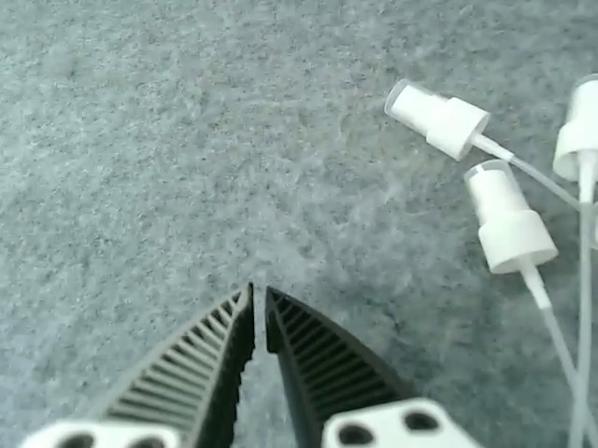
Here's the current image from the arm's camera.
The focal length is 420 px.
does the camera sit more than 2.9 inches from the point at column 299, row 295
yes
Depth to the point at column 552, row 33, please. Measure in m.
about 0.213 meters
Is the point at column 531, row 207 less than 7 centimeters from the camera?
no
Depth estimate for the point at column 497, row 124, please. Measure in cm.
about 19.6 centimeters
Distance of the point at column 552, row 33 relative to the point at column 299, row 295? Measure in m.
about 0.184 meters
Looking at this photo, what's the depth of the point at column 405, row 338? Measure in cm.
about 16.4 centimeters
